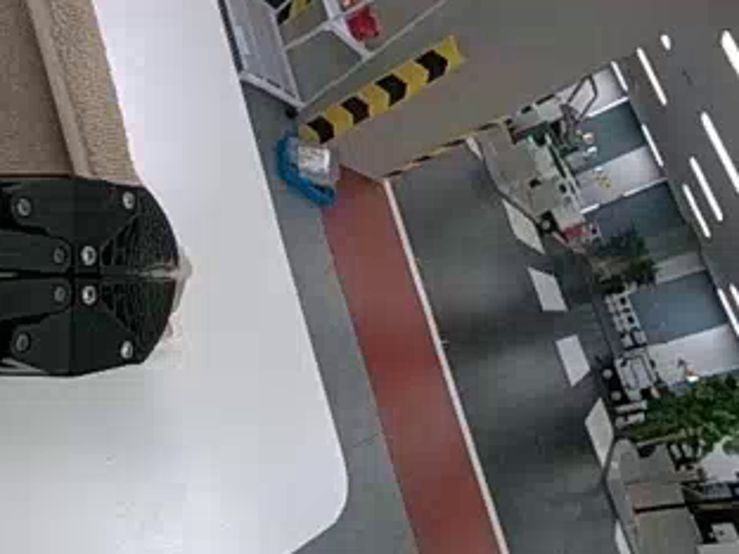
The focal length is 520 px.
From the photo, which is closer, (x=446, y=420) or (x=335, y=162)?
(x=335, y=162)

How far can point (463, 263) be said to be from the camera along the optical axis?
4.122 meters

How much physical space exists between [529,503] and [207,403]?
3.555 m

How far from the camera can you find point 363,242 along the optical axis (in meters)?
2.677

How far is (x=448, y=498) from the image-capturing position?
2.458 m

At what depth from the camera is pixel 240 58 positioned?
2.081 metres

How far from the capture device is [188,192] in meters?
0.392

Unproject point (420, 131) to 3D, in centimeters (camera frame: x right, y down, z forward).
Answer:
(25.0, -72.1, 254.7)

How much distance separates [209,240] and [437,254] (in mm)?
3301

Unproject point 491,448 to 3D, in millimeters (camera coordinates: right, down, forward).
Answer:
(745, 1052, 3180)

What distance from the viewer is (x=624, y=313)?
504.37 inches

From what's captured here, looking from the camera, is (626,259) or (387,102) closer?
(387,102)

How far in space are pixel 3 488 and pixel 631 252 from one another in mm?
14276

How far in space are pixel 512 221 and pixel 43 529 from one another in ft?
22.386

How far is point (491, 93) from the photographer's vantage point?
239.2 centimetres

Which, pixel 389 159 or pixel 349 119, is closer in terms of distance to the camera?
pixel 349 119

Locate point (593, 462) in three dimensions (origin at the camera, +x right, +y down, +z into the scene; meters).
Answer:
(2.343, 1.950, 5.465)

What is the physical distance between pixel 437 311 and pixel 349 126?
1.397 meters

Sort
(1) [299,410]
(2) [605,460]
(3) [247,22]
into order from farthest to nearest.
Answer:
(2) [605,460], (3) [247,22], (1) [299,410]

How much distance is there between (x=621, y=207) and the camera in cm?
1293.1

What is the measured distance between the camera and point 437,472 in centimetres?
246.4

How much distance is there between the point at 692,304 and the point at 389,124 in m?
12.561

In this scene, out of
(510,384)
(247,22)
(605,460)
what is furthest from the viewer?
(605,460)
